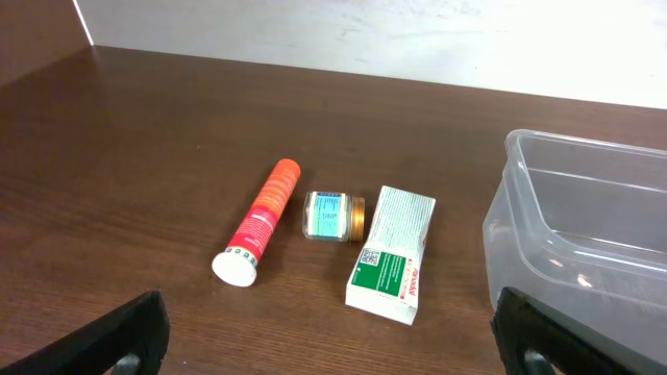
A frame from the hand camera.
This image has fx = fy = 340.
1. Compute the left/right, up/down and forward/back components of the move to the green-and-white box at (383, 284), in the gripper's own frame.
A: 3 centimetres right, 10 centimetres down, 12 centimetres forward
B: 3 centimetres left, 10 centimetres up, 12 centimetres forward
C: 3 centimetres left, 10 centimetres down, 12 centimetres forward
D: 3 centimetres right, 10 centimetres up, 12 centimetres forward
A
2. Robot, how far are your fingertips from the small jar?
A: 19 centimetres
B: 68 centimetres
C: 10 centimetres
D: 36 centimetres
A
